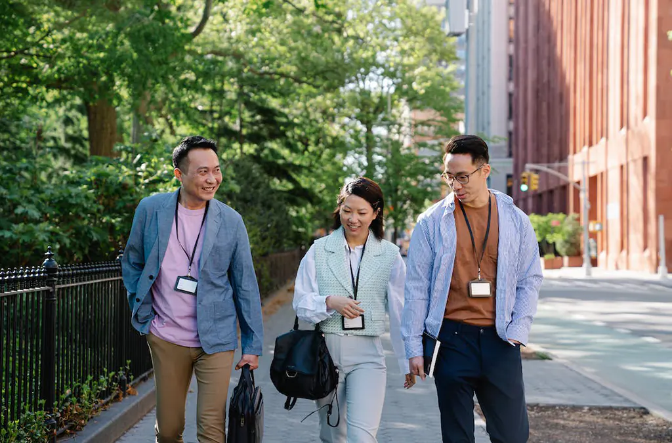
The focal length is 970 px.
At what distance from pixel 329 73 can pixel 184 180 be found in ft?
75.2

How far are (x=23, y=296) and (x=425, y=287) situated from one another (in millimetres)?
2655

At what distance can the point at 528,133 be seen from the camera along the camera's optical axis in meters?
79.7

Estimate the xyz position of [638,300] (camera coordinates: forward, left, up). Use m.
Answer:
(25.75, -8.06, -2.10)

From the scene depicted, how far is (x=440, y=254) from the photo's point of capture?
14.4 feet

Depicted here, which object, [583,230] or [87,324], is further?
[583,230]

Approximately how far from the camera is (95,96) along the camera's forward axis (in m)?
19.8

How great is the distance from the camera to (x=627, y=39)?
48.9 meters

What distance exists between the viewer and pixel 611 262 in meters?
52.6

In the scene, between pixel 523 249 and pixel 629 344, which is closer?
pixel 523 249

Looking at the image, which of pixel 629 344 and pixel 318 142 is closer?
pixel 629 344

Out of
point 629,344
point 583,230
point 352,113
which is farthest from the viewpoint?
point 583,230

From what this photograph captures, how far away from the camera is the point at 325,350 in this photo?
4887mm

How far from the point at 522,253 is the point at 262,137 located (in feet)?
99.8

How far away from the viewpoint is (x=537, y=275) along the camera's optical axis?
14.7 feet

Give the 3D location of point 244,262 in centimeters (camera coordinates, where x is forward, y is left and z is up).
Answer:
(468, 44, -20)

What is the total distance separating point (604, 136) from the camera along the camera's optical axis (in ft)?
181

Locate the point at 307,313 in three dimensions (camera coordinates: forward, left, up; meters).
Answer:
(4.92, 0.15, -0.47)

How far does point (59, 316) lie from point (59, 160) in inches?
1201

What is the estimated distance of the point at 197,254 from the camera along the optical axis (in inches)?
180

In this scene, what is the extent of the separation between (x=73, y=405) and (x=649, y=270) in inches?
1628

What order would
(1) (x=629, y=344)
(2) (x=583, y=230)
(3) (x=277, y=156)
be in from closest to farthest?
(1) (x=629, y=344)
(3) (x=277, y=156)
(2) (x=583, y=230)

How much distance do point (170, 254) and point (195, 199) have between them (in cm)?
29
